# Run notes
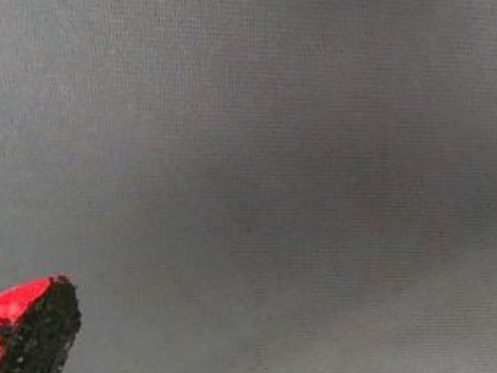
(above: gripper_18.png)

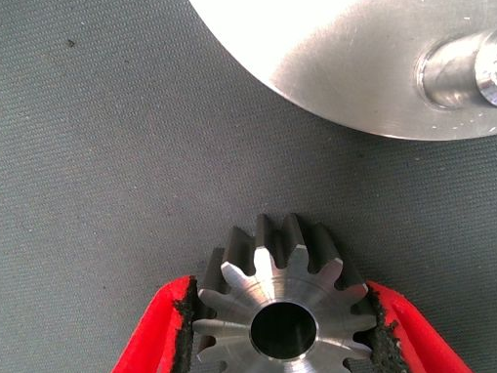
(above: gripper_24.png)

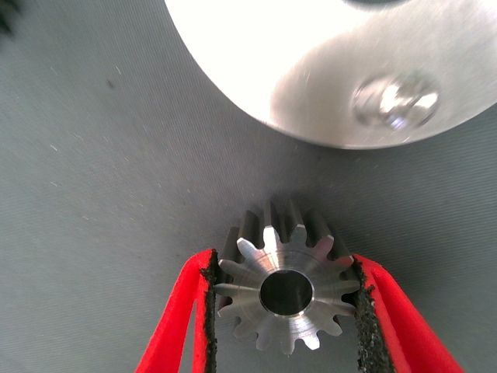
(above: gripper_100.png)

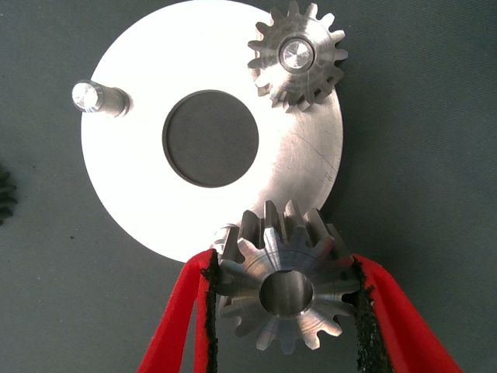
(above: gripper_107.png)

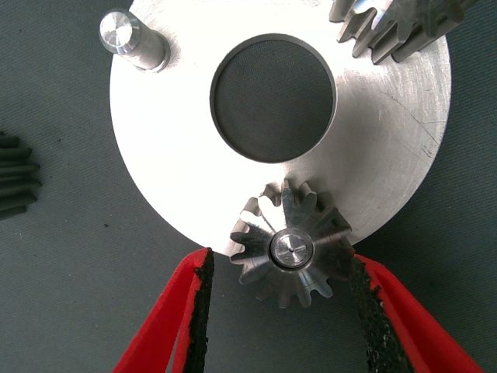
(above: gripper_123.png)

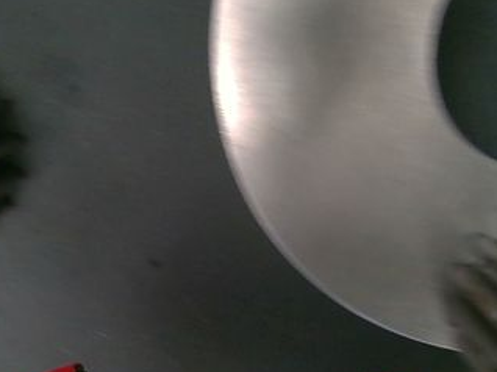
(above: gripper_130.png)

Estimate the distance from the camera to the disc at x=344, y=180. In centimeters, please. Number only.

13.4

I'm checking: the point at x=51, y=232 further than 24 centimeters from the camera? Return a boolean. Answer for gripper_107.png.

False

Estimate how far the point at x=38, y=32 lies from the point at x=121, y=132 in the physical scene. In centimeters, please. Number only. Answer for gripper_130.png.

2.8

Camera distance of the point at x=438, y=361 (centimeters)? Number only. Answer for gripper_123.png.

6.0

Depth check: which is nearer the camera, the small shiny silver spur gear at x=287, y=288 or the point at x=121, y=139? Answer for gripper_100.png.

small shiny silver spur gear at x=287, y=288

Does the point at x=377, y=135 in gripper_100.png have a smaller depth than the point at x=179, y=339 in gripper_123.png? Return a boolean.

False

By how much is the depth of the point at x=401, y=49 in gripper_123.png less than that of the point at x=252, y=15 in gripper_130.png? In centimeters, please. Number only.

2.2

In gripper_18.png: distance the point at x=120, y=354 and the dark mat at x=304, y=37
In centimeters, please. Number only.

10.2

